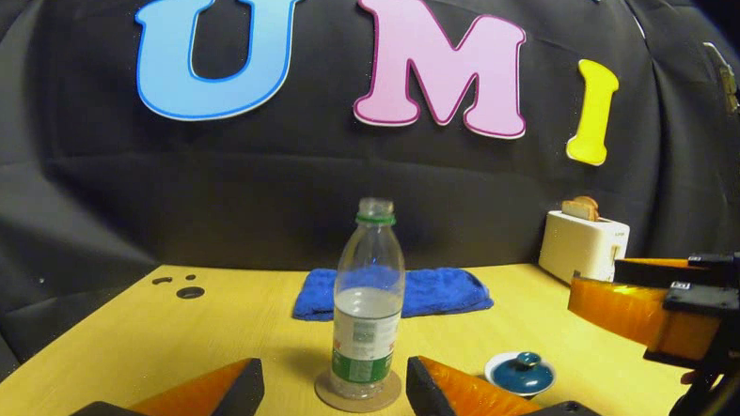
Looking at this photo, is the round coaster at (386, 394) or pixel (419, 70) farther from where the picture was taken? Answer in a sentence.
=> Pixel (419, 70) is further away.
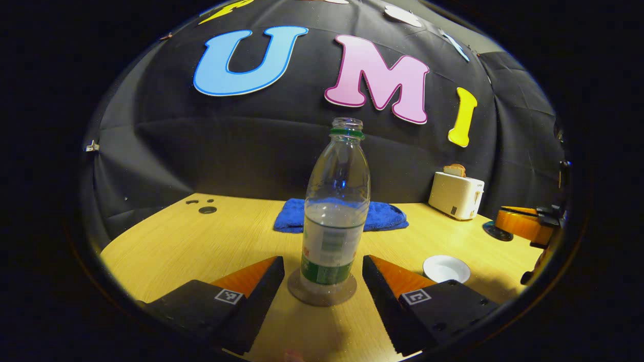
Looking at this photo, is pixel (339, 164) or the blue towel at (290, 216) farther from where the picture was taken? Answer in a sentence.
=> The blue towel at (290, 216) is further away.
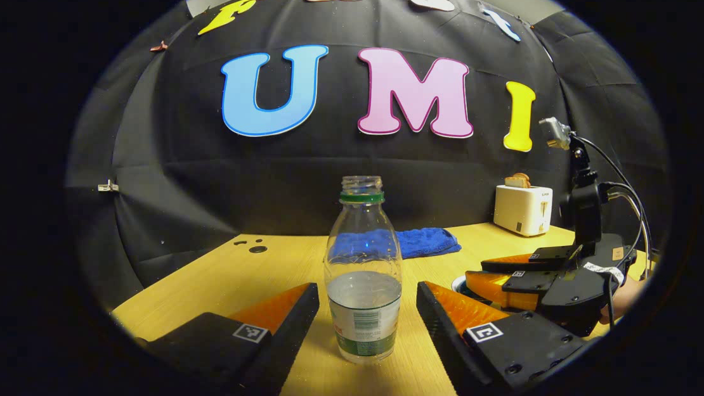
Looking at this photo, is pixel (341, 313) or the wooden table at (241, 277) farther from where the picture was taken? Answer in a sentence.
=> The wooden table at (241, 277) is further away.
